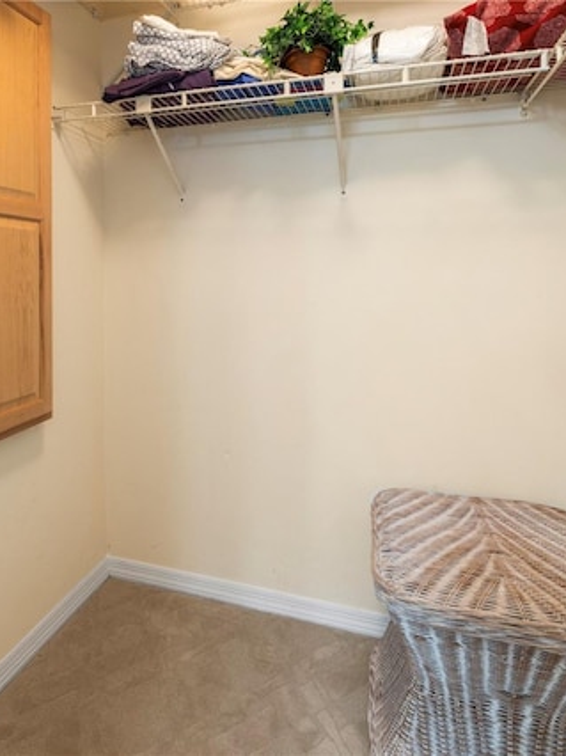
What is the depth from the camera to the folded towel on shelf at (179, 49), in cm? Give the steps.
Edges: (124, 57), (235, 51)
Actual span parallel to the image plane: about 32.8 cm
Apparent span = sqrt((235 - 124)^2 + (57 - 51)^2) = 111 px
Focal length: about 550 px
Depth = focal length * actual span / apparent span = 550 * 32.8 / 111 = 162.5 cm
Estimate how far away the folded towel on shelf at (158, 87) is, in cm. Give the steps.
Edges: (102, 91), (213, 74)
Actual span parallel to the image plane: about 33.8 cm
Apparent span = sqrt((213 - 102)^2 + (91 - 74)^2) = 112 px
Depth = focal length * actual span / apparent span = 550 * 33.8 / 112 = 166.0 cm
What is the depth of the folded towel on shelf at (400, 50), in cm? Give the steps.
Edges: (343, 53), (446, 40)
Actual span parallel to the image plane: about 27.5 cm
Apparent span = sqrt((446 - 343)^2 + (53 - 40)^2) = 104 px
Depth = focal length * actual span / apparent span = 550 * 27.5 / 104 = 145.4 cm
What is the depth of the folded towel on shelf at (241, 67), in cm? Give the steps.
Edges: (214, 70), (269, 69)
Actual span parallel to the image plane: about 16.0 cm
Apparent span = sqrt((269 - 214)^2 + (70 - 69)^2) = 55 px
Depth = focal length * actual span / apparent span = 550 * 16.0 / 55 = 160.0 cm
